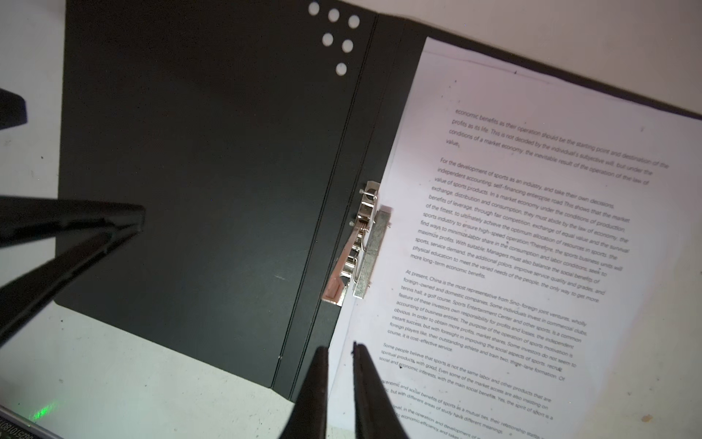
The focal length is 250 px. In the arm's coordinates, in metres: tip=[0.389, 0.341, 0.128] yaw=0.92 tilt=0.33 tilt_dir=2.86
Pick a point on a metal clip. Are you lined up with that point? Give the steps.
Metal clip: pixel (360, 243)
Going straight down, the gripper lands at: (348, 291)
Offset right in the image: about 0.006 m
Offset up in the image: about 0.017 m
Image right, in the arm's axes = (cos(yaw), sin(yaw)) = (cos(0.92), sin(0.92)) = (0.606, 0.796)
Image up, in the arm's axes = (-sin(yaw), cos(yaw)) = (-0.796, 0.606)
Move = offset right * image right + offset up * image up = 0.006 * (0.606, 0.796) + 0.017 * (-0.796, 0.606) = (-0.010, 0.015) m
New position = tip + move = (0.389, 0.341) + (-0.010, 0.015) = (0.379, 0.356) m
Length of the move = sqrt((-0.010)^2 + 0.015^2) = 0.018 m
Lined up (within 0.02 m)? 0.018 < 0.02, so yes
